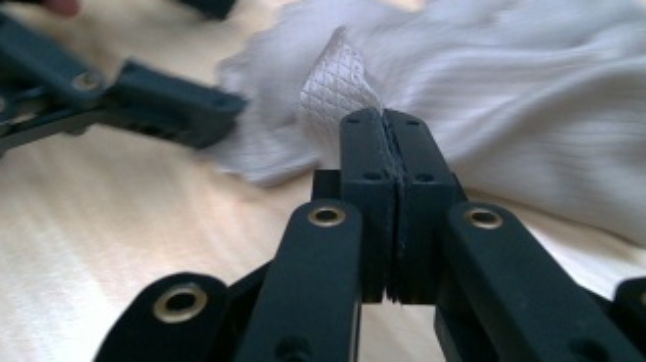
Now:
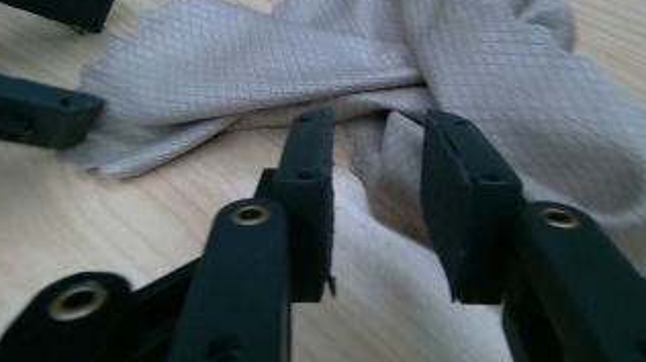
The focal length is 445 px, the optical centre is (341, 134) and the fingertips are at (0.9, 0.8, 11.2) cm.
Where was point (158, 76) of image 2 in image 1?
[294, 76]
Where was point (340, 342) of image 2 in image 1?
out of view
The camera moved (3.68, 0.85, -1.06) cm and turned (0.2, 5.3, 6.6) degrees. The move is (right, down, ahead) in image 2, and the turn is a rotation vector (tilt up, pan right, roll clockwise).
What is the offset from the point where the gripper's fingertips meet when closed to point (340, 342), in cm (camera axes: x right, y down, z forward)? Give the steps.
Same point in image 1: out of view, so can't triangulate
Depth by eye ≈ 12.1 cm
Right of the camera = (x − centre x) × depth / focal length = (340 − 341) × 12.1 / 445 = 0.0 cm
Down from the camera = (y − centre y) × depth / focal length = (342 − 134) × 12.1 / 445 = 5.7 cm
Offset = (right, down, depth) − fingertips = (0.0, 5.7, 12.1) − (0.9, 0.8, 11.2) = (-0.9, 4.9, 0.9) cm
Would closing now pinch that exact spot? no
